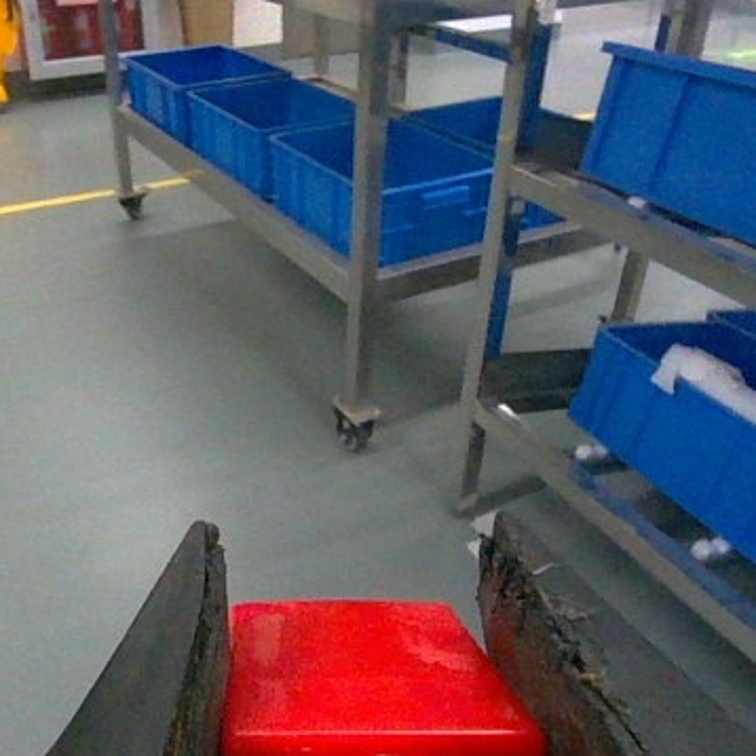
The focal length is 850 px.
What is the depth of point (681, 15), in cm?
168.7
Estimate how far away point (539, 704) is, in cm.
8.1
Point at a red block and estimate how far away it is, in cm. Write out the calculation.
Location: (372, 735)
Opposite edges: (224, 732), (539, 732)
Apparent size = 539 - 224 = 315 px
Real size ≈ 3.0 cm
Depth = focal length × real size / apparent size = 850 × 3.0 / 315 = 8.1 cm
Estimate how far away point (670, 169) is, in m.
1.049
